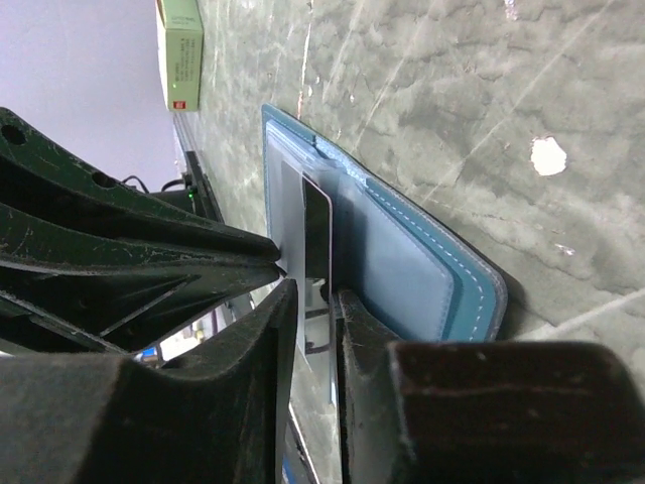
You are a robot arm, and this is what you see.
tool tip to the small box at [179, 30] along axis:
10.8 inches.
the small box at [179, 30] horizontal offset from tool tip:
5.1 inches to the left.
